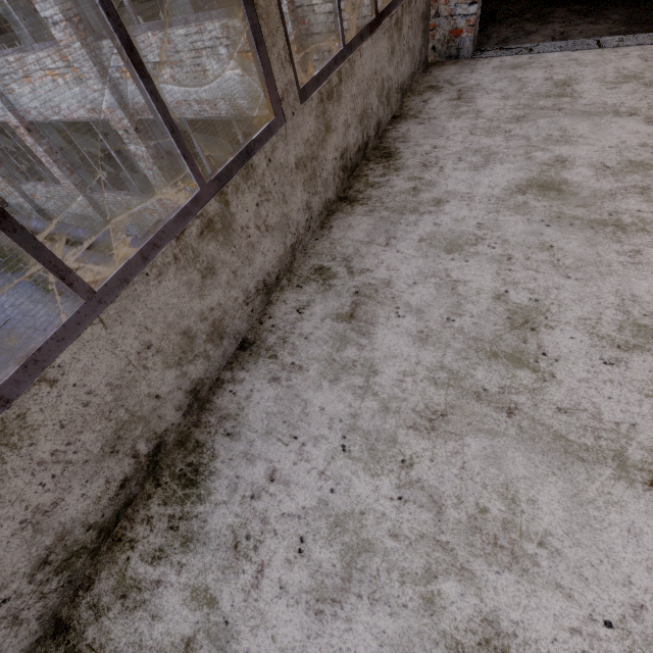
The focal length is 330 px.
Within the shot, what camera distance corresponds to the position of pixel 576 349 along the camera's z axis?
164 cm

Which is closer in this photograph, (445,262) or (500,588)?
(500,588)

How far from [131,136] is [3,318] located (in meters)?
8.06

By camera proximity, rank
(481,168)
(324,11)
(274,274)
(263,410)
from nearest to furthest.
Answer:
(263,410)
(274,274)
(481,168)
(324,11)

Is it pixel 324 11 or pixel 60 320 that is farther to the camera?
pixel 324 11

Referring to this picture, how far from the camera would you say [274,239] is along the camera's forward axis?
2162 mm

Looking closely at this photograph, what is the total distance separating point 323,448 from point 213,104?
22.3 feet

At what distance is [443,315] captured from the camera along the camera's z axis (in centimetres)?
191

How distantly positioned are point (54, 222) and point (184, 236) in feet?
44.1

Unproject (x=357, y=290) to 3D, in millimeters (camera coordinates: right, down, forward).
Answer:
(206, -239, 2156)

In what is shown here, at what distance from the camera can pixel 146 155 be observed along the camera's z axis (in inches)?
302

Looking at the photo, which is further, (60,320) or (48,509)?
(48,509)

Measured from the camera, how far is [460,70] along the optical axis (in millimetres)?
3877

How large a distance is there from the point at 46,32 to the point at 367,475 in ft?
81.3

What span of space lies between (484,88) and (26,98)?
1080 cm

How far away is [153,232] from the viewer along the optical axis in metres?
1.41

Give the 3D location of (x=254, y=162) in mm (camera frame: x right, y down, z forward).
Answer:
(-401, -914, 1822)

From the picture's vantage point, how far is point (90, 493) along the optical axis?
4.61 ft

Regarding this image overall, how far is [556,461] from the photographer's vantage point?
138 centimetres

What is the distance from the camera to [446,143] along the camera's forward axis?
9.85 feet

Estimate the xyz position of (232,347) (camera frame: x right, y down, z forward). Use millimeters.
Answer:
(-587, 130, 2029)

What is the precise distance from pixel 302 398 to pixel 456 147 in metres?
2.65

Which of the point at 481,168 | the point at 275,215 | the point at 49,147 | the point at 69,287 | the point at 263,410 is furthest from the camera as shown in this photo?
the point at 49,147
